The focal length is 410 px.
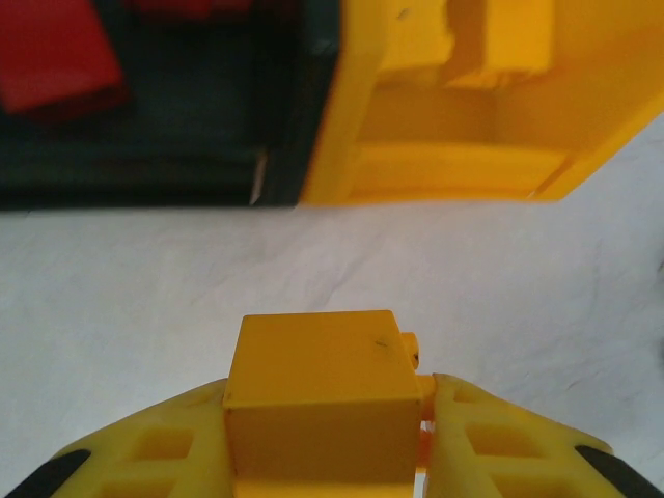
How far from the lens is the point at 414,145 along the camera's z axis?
139 mm

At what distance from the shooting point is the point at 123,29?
14.5 centimetres

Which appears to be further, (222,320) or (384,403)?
(222,320)

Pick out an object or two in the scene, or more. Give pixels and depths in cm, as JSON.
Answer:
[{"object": "yellow brick", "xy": [316, 363], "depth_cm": 7.7}]

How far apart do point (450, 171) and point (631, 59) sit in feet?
0.235

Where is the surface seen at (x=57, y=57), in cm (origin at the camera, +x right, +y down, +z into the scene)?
(-7.6, -5.5, 11.4)

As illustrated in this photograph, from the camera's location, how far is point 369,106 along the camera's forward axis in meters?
0.177

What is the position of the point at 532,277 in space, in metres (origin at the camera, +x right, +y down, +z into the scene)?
(0.113, 0.015, 0.222)

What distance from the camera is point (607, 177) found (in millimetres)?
228

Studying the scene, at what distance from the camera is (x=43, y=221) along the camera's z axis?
0.149m

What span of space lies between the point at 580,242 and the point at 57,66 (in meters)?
0.253

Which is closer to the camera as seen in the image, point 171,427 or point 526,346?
point 171,427

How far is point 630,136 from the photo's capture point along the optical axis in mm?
148

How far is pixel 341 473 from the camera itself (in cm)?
7.3

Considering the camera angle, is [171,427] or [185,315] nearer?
[171,427]

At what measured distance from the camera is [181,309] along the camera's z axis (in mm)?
168

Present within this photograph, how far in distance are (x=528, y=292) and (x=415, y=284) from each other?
0.071 metres

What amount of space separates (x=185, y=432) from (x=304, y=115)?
3.16 inches
